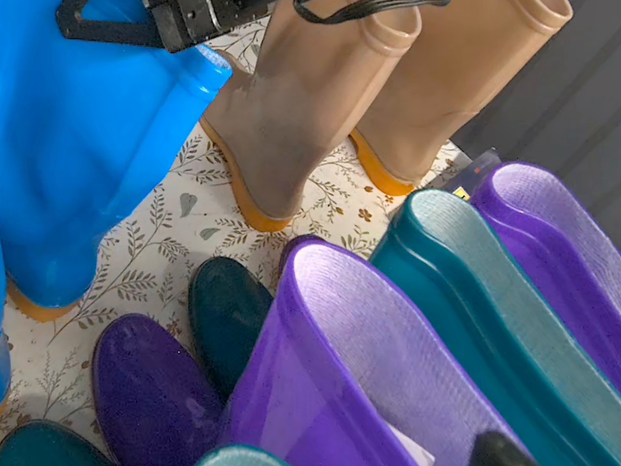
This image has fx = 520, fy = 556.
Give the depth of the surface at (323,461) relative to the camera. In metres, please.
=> 0.221
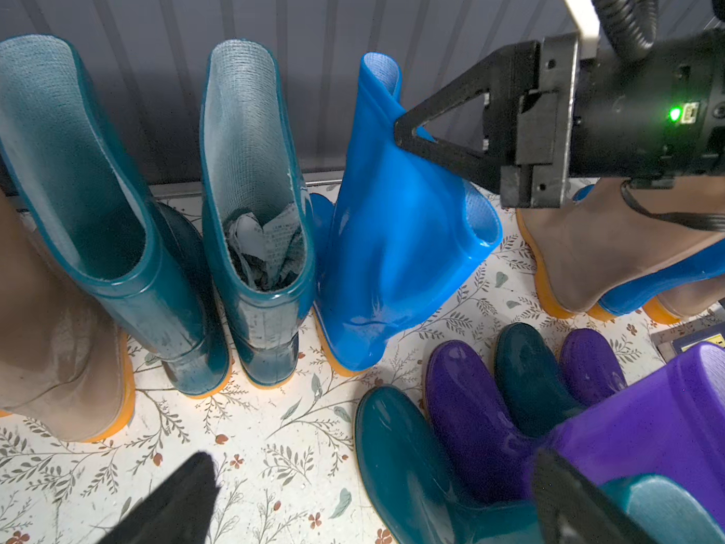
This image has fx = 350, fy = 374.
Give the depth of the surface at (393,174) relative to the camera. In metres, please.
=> 0.224
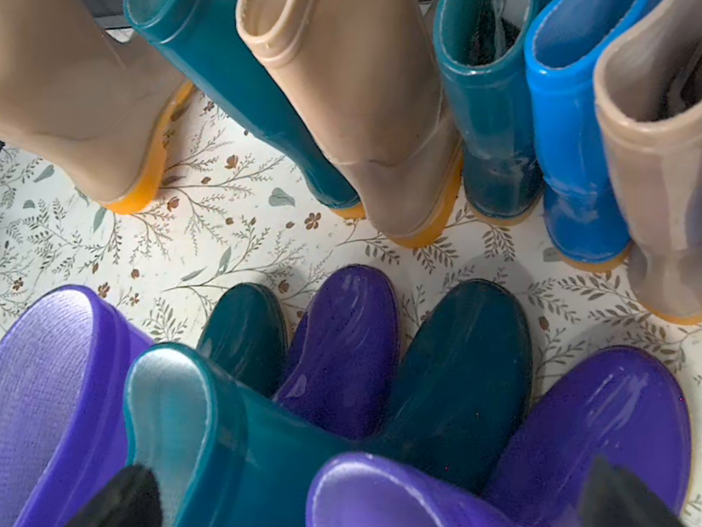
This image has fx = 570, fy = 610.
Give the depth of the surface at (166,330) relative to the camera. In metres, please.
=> 0.551
